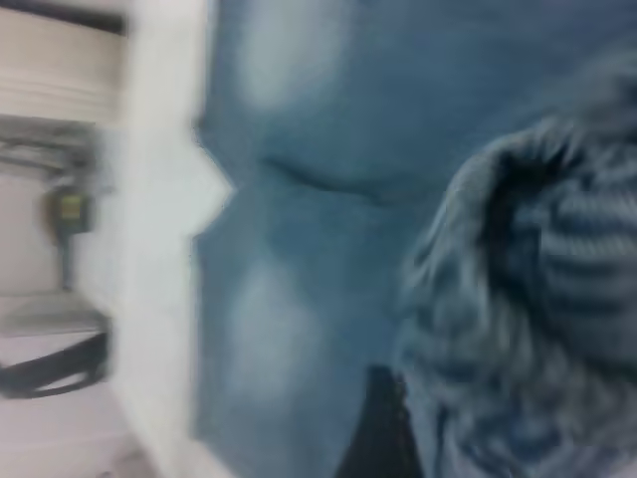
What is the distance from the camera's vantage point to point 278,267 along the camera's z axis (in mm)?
405

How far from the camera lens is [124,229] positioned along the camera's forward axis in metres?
0.887

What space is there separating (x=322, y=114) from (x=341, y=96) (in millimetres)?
22

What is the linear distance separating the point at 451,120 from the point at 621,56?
77 millimetres

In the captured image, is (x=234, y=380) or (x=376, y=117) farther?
(x=234, y=380)

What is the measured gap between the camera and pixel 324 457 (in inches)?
13.80

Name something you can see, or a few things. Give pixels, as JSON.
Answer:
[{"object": "wrinkled band", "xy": [537, 299]}]

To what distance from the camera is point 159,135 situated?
2.405ft

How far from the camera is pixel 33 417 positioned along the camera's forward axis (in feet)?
9.270

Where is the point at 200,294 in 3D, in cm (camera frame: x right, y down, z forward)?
(-10.3, 4.6, 55.3)

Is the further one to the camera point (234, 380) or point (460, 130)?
point (234, 380)

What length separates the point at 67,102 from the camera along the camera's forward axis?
3.163ft

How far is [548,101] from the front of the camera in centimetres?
21.8

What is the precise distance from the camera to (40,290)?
9.549ft

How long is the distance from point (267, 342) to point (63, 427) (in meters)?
2.881

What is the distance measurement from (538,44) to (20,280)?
300.7 centimetres

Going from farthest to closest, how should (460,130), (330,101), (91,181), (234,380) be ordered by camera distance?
(91,181) → (234,380) → (330,101) → (460,130)

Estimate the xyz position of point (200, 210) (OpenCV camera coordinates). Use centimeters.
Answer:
(-10.9, -3.3, 58.6)
